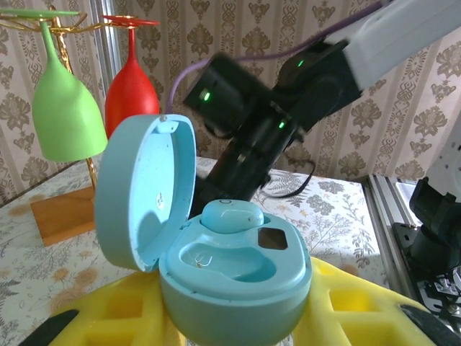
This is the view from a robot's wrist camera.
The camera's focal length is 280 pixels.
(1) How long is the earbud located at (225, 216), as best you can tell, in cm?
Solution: 2.0 cm
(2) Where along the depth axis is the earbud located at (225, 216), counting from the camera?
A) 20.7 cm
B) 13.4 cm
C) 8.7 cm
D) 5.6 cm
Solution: C
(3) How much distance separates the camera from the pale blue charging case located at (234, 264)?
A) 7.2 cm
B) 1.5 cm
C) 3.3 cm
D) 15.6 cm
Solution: A
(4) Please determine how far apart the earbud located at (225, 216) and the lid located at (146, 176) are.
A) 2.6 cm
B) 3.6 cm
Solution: A
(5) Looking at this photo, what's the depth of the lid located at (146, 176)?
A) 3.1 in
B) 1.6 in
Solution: A
